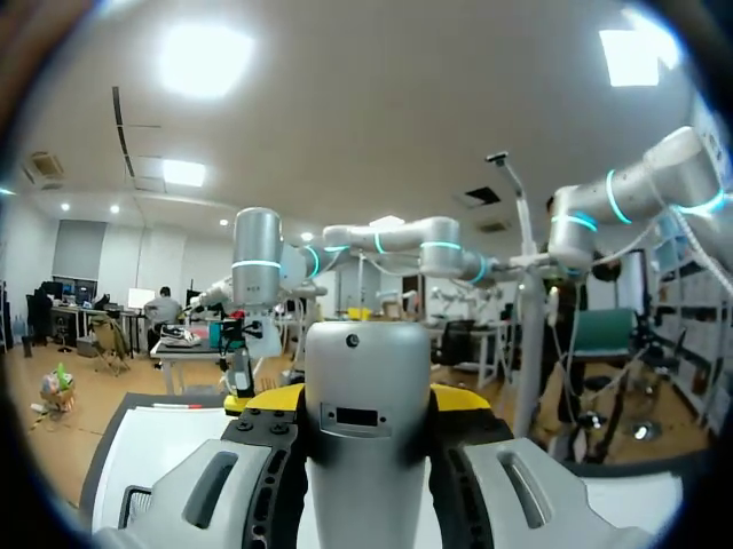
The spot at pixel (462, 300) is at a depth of 349 cm.
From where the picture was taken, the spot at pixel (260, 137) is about 191 cm away.
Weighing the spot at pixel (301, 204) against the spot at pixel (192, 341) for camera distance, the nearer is the spot at pixel (192, 341).
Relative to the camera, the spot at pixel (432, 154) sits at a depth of 222 cm.
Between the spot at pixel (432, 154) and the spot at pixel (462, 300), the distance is 216 cm.
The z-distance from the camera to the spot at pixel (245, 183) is 279 cm.
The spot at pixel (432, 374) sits 337 cm from the camera.
